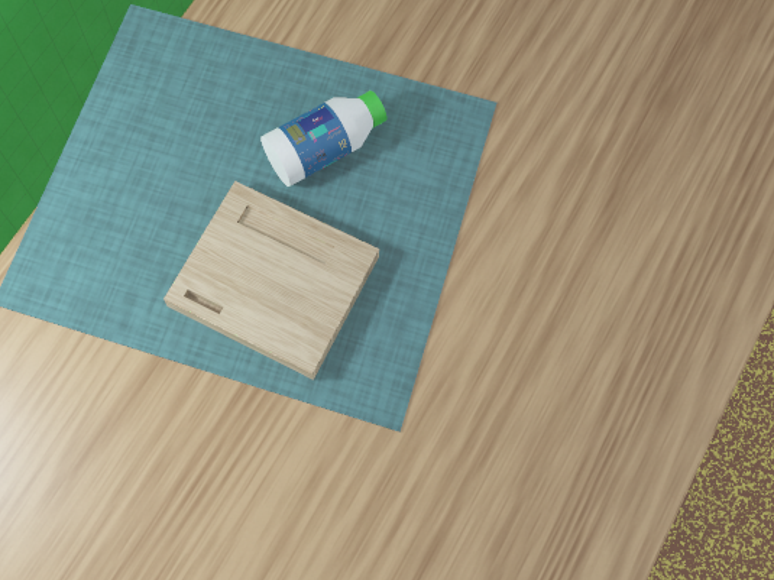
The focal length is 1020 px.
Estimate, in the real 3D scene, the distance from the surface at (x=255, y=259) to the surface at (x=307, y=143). about 4 inches
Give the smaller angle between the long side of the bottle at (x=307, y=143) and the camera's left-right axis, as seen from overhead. about 32 degrees
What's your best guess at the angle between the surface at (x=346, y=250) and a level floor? about 0 degrees
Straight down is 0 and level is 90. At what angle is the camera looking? about 19 degrees
